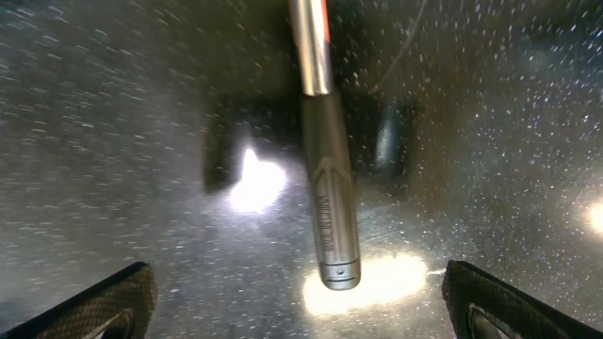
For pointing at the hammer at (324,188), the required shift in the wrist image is up.
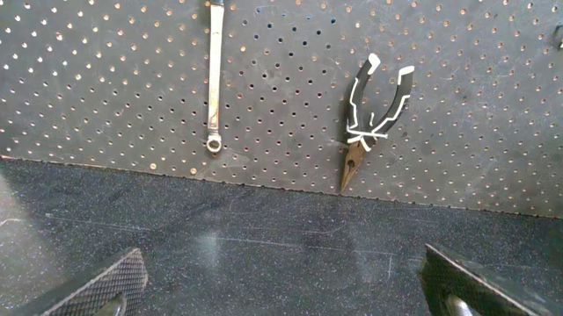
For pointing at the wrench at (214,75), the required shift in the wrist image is up.
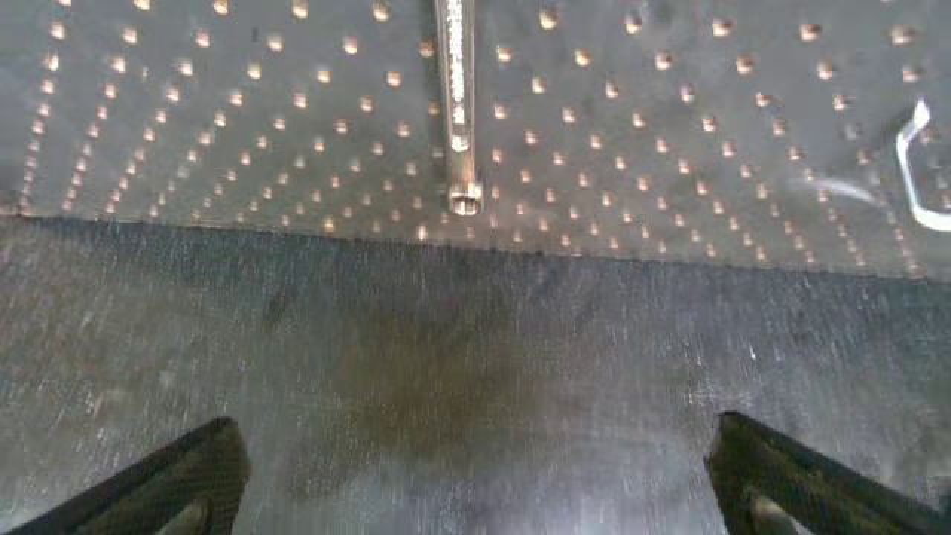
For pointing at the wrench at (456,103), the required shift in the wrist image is up.
